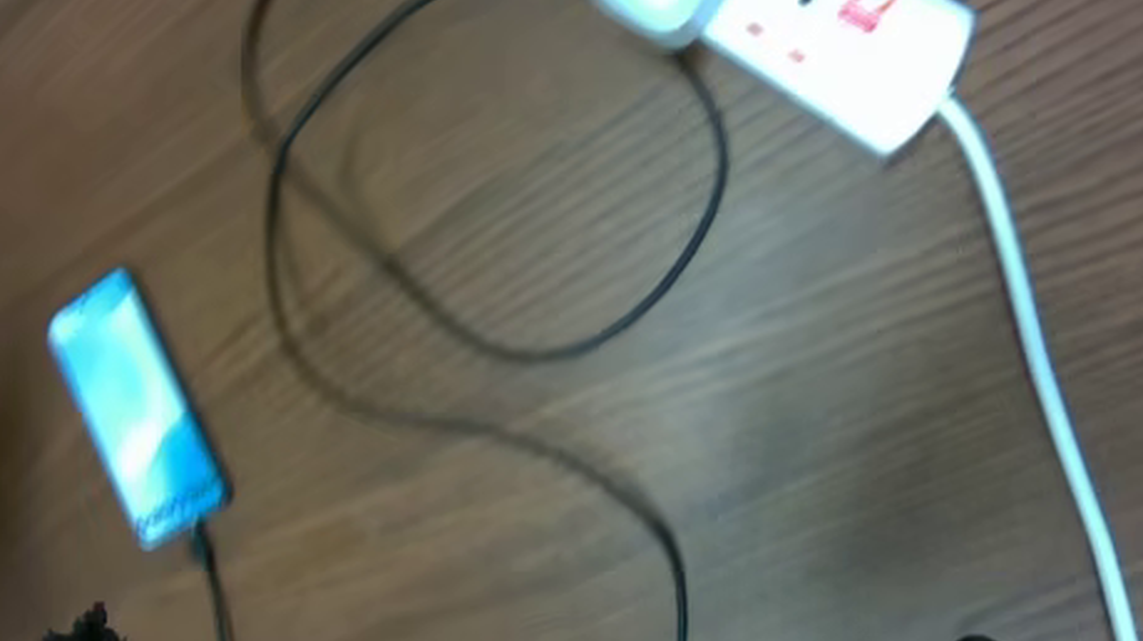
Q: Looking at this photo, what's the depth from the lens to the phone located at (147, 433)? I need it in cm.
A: 49.0 centimetres
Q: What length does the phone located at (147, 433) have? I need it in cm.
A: 16.3 centimetres
